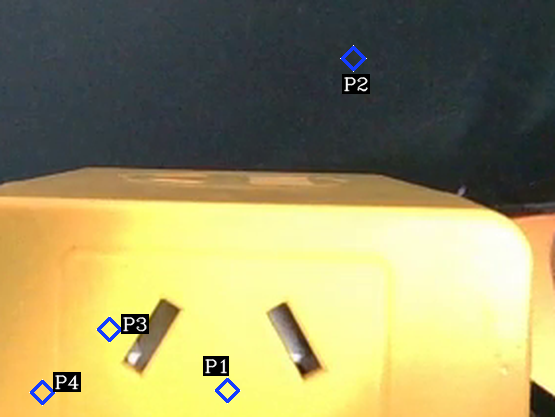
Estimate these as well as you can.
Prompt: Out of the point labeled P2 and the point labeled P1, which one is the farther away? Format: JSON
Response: {"estimate": "point labeled P2"}

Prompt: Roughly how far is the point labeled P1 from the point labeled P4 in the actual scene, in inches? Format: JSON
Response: {"estimate_in": 0.7}

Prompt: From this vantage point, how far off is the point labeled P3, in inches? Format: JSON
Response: {"estimate_in": 2.8}

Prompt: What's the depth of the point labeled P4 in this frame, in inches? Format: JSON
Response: {"estimate_in": 2.8}

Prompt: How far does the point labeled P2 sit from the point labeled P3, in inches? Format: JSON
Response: {"estimate_in": 5.5}

